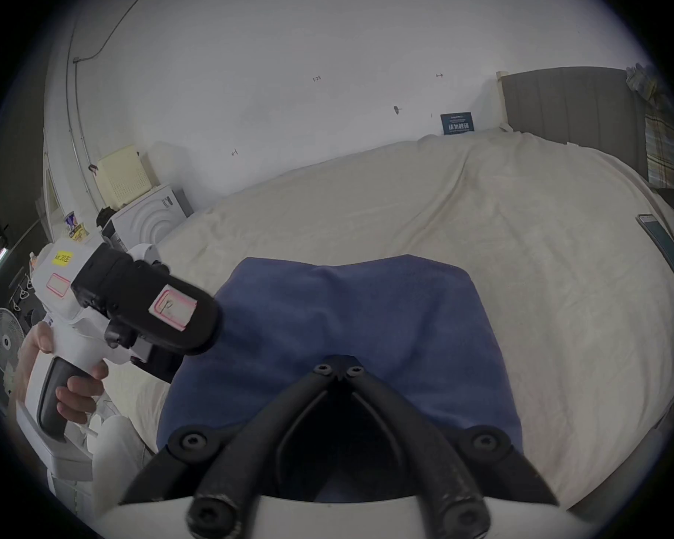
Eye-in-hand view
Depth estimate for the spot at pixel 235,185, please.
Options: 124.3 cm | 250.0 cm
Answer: 124.3 cm
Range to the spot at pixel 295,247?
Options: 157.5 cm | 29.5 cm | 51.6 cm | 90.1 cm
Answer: 29.5 cm
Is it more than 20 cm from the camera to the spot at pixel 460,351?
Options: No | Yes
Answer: No
